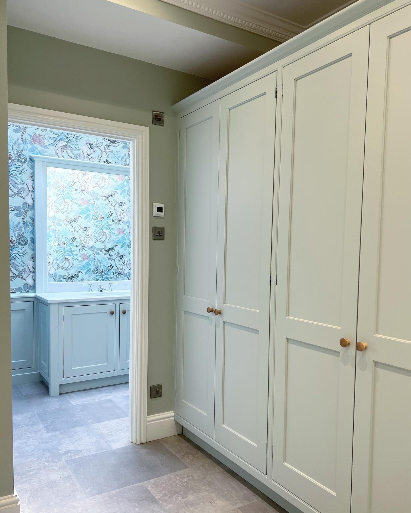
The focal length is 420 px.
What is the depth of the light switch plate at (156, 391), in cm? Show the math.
Edge pixels: (156, 384), (156, 398)
Physical size ≈ 9.9 cm
Size in the image = 398 - 384 = 14 px
Distance from the camera = focal length * physical size / size in the image = 420 * 9.9 / 14 = 297.0 cm
